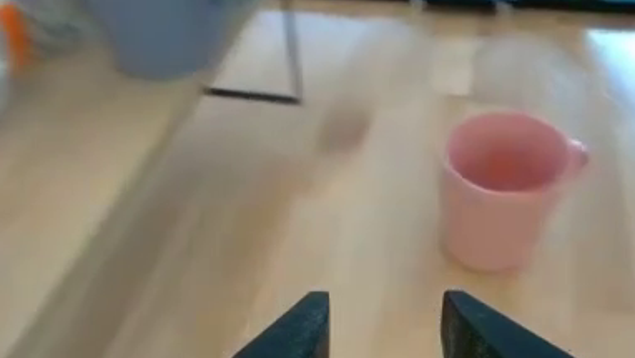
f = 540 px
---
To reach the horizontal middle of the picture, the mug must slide left.
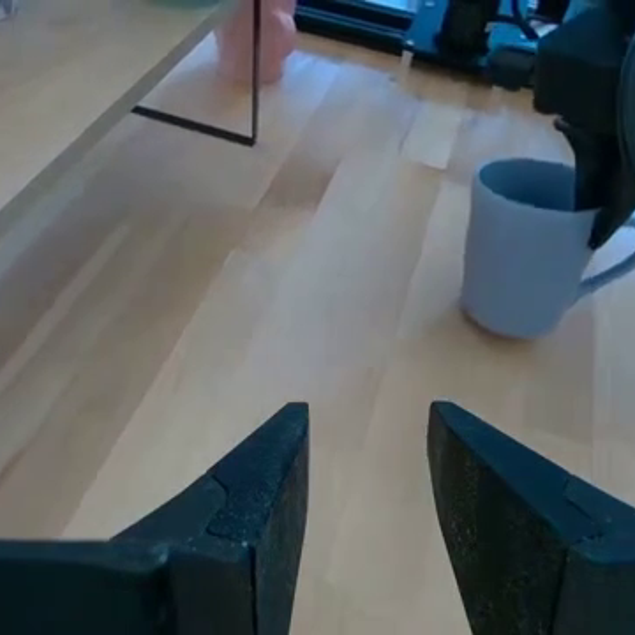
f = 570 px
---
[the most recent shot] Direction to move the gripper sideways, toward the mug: right.
